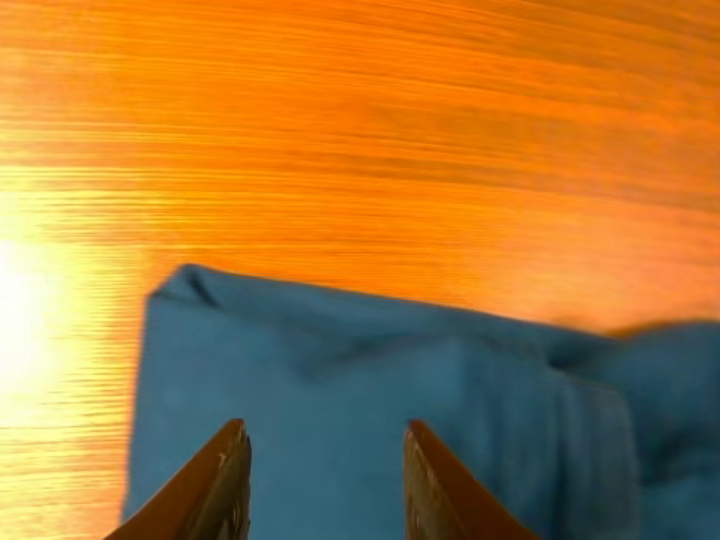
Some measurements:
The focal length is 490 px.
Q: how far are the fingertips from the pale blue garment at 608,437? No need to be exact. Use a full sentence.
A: Right now, the pale blue garment at 608,437 is 0.20 meters from the gripper tips.
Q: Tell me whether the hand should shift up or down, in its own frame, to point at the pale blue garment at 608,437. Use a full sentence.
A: For pointing at the pale blue garment at 608,437, the required vertical shift in gripper coordinates is down.
